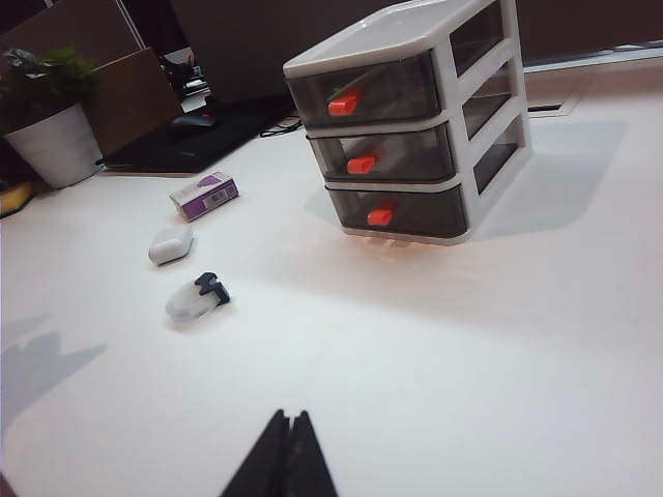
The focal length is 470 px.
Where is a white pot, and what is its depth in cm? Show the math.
Position in the image: (58, 145)
Edges: (42, 120), (70, 184)
Size in the image = √((70 − 42)² + (184 − 120)²) = 70 px
Real size ≈ 13.4 cm
Depth = focal length × real size ÷ size in the image = 470 × 13.4 ÷ 70 = 90.0 cm
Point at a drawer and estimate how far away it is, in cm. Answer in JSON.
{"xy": [427, 214], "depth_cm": 37.8}
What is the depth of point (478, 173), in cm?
40.4
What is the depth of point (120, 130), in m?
1.087
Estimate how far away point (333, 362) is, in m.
0.314
